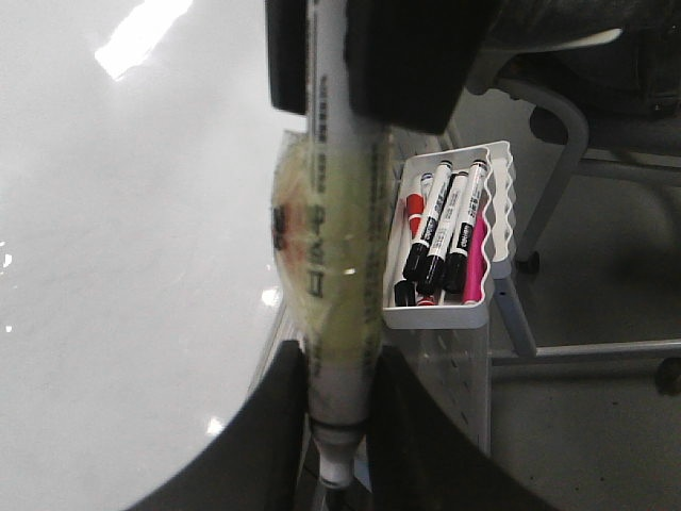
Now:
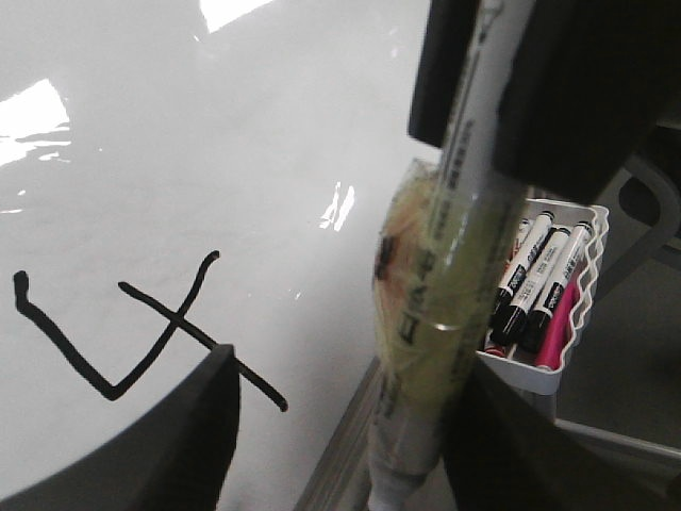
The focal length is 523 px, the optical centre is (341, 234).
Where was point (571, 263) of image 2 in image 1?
[474, 201]
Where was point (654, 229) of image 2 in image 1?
[567, 147]
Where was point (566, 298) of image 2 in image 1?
[477, 234]
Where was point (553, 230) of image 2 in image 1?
[454, 176]
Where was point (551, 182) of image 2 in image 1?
moved
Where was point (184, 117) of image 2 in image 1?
[14, 175]
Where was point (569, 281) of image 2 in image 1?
[476, 218]
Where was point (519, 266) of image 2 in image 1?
[429, 218]
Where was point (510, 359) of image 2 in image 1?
[440, 305]
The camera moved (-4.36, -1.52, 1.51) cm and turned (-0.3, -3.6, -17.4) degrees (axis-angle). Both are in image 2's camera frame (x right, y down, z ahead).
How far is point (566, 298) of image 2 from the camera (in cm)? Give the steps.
In image 1: (477, 234)
Lens distortion: small
With the camera's turn undone = (477, 234) rotated by (0.3, 3.6, 17.4) degrees = (506, 278)
Shift in x = 506 − 566 = -60 px
Pixels from centre = 506 − 341 = 165 px
Depth = (focal length × move right − pixels from centre × move ahead) ÷ shift = (523 × (-4.36) − 165 × 1.51) ÷ (-60) = (-2280.28 − 249.15) ÷ (-60) = -2529.43 ÷ (-60) = 42.2 cm
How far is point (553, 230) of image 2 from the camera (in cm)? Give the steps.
In image 1: (454, 176)
Lens distortion: small
With the camera's turn undone = (454, 176) rotated by (0.3, 3.6, 17.4) degrees = (501, 214)
Shift in x = 501 − 553 = -52 px
Pixels from centre = 501 − 341 = 160 px
Depth = (focal length × move right − pixels from centre × move ahead) ÷ shift = (523 × (-4.36) − 160 × 1.51) ÷ (-52) = (-2280.28 − 241.6) ÷ (-52) = -2521.88 ÷ (-52) = 48.5 cm
